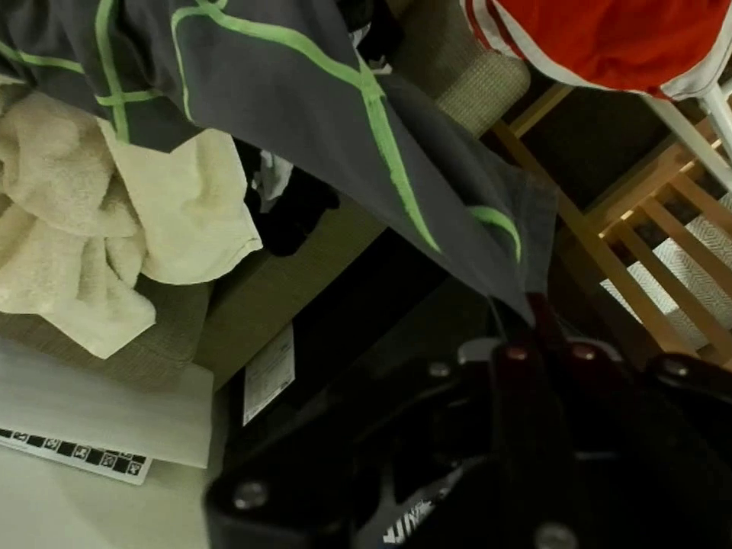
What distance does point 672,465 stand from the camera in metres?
0.08

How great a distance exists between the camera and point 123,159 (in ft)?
1.71

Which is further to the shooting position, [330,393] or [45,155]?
[330,393]

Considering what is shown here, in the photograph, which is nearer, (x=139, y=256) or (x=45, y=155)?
(x=45, y=155)

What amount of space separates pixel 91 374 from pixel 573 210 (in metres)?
0.87

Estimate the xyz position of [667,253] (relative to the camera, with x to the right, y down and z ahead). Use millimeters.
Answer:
(522, -37, 924)

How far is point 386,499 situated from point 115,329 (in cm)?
68.7

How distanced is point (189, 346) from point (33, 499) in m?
0.26

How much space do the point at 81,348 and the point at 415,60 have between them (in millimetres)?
617

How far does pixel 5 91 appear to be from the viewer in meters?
0.49

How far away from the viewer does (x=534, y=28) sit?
0.37 m

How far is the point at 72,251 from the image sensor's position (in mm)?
562

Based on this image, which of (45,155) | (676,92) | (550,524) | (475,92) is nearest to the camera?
(550,524)

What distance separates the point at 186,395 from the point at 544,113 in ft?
3.41

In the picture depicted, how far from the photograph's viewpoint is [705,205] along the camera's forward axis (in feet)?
2.88

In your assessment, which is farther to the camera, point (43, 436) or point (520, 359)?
point (43, 436)

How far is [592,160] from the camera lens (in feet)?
4.56

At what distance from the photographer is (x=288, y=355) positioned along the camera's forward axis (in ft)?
3.15

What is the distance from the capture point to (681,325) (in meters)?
0.86

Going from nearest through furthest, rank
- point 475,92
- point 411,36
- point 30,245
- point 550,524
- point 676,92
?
point 550,524 → point 676,92 → point 30,245 → point 475,92 → point 411,36

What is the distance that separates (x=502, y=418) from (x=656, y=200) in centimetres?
101.8

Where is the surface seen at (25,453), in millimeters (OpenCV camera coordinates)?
(-443, 235, 779)

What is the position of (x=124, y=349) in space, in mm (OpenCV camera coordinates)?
(-320, 101, 781)
